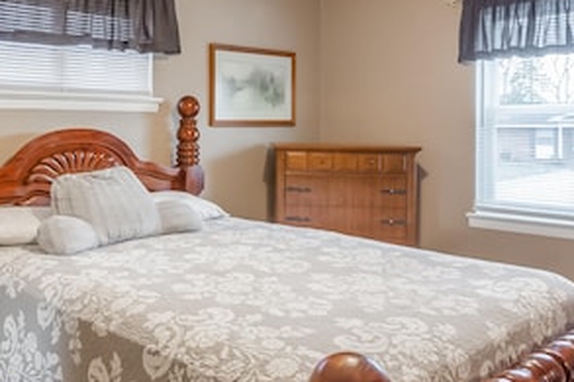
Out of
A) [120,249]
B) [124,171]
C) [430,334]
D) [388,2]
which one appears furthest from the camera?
[388,2]

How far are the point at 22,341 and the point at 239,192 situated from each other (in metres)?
2.37

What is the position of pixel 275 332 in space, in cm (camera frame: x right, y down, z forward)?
(-4, 36, 162)

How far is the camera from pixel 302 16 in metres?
4.59

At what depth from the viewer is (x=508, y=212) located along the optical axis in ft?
13.4

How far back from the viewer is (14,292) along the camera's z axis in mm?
2017

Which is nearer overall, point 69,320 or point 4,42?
point 69,320

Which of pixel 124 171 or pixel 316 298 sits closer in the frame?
pixel 316 298

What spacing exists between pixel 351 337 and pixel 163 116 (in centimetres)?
238

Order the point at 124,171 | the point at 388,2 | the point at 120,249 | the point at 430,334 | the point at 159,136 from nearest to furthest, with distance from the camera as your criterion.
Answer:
the point at 430,334 < the point at 120,249 < the point at 124,171 < the point at 159,136 < the point at 388,2

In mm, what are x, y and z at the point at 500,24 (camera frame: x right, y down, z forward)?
(1268, -1033, 3871)

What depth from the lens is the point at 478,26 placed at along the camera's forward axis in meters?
3.94

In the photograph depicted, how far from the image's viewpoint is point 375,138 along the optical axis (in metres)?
4.54

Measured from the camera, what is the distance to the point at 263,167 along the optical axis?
172 inches

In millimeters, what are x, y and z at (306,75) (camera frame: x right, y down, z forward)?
(131, -905, 4667)

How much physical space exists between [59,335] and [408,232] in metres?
2.61

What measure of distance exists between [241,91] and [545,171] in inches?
75.8

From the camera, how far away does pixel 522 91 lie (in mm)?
3987

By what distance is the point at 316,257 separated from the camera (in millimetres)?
2540

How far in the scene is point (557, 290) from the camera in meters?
2.21

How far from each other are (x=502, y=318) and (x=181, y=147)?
2241 mm

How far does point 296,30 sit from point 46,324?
10.7ft

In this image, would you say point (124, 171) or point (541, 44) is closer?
point (124, 171)
